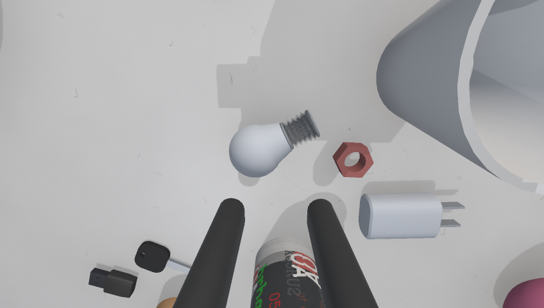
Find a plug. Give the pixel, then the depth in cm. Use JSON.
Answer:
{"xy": [403, 215], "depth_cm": 13.7}

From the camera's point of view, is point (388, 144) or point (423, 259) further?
point (423, 259)

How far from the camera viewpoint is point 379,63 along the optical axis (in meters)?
0.129

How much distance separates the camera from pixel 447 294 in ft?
0.583

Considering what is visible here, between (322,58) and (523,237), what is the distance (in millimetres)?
189

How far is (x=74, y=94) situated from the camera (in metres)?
0.137

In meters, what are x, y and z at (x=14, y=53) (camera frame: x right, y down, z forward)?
(-0.145, -0.057, 0.131)

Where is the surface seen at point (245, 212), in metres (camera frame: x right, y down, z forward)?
(-0.018, 0.040, 0.158)

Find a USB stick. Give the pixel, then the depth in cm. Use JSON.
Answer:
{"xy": [113, 282], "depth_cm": 16.6}

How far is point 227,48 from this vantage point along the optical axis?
0.129m

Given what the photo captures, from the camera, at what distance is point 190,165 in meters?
0.149

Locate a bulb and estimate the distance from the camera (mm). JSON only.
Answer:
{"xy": [269, 144], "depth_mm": 118}

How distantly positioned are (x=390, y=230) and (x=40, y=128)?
0.222 metres

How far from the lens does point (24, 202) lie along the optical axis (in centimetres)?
15.7

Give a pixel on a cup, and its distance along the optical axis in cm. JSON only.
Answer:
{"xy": [497, 85], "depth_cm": 11.5}

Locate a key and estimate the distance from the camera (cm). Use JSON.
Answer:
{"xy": [157, 258], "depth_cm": 16.6}

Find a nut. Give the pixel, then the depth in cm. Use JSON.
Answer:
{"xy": [359, 165], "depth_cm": 14.3}

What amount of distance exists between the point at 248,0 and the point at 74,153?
5.55 inches

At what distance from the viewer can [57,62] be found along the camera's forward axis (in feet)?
0.433

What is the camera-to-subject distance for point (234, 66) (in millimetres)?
132

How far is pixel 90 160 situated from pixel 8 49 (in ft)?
0.240
